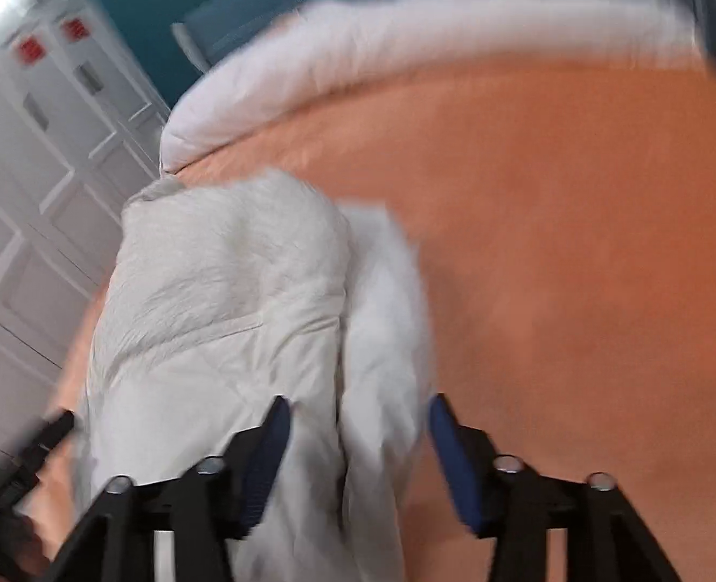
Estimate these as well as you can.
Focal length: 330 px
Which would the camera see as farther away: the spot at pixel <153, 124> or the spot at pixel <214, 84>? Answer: The spot at pixel <153, 124>
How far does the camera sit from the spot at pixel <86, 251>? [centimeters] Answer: 109.2 centimeters
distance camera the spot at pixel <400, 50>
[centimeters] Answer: 60.0 centimeters
